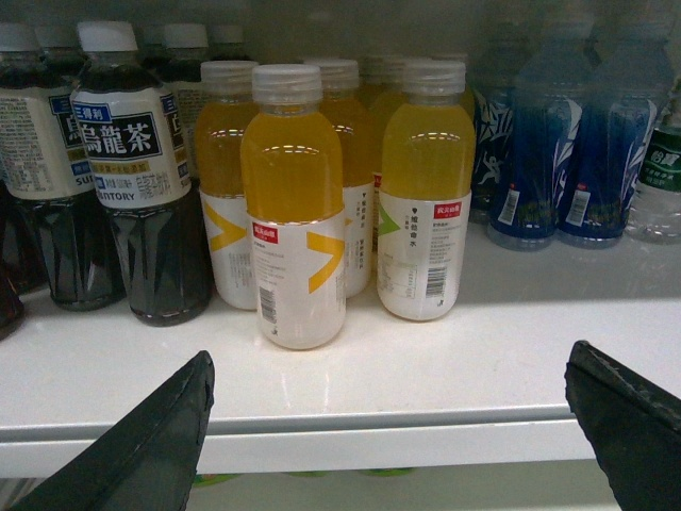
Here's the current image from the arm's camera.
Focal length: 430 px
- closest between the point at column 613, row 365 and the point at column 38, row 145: the point at column 613, row 365
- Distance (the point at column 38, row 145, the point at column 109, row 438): 29.0 centimetres
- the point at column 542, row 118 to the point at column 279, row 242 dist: 28.4 centimetres
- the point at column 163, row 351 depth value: 30.9 centimetres
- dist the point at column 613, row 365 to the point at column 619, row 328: 29.8 centimetres
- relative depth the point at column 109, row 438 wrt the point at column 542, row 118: -32.1 centimetres
